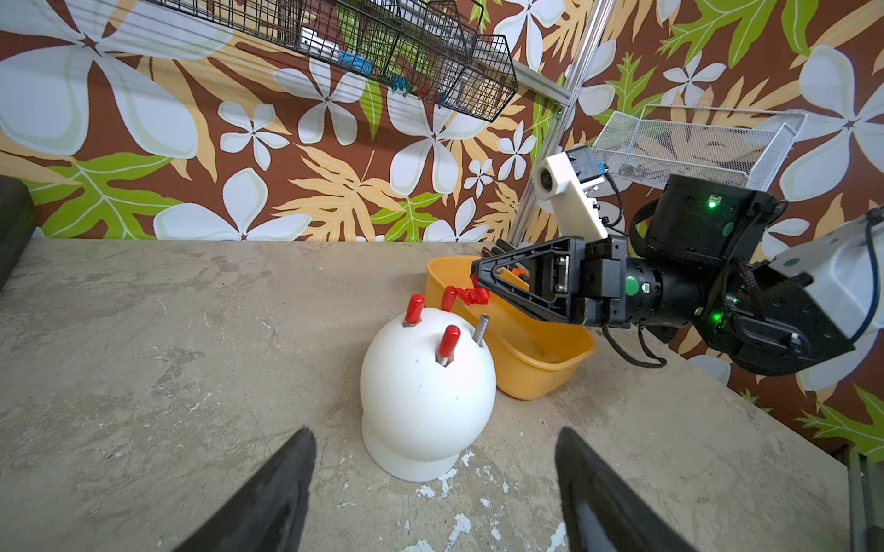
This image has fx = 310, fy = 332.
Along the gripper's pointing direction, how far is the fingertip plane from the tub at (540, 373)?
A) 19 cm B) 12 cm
A)
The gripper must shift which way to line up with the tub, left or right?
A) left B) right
B)
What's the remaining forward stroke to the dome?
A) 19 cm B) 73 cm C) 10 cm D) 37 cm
C)
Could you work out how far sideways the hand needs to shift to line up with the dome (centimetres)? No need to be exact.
left by 1 cm
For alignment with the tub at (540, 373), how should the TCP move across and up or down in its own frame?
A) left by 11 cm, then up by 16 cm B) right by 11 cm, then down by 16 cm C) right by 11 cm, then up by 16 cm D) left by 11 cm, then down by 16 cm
B)
